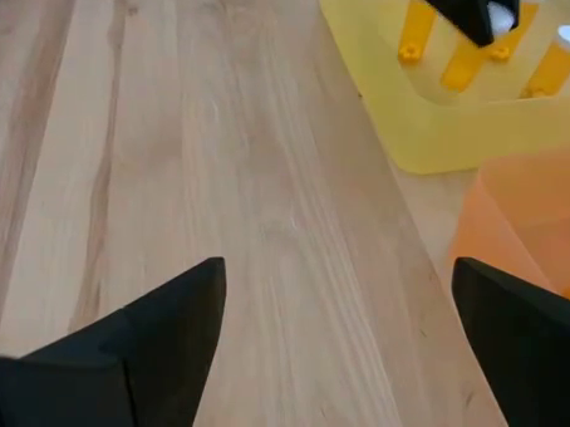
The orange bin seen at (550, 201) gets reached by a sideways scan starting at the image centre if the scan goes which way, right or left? right
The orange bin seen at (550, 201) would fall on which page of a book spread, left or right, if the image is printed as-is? right
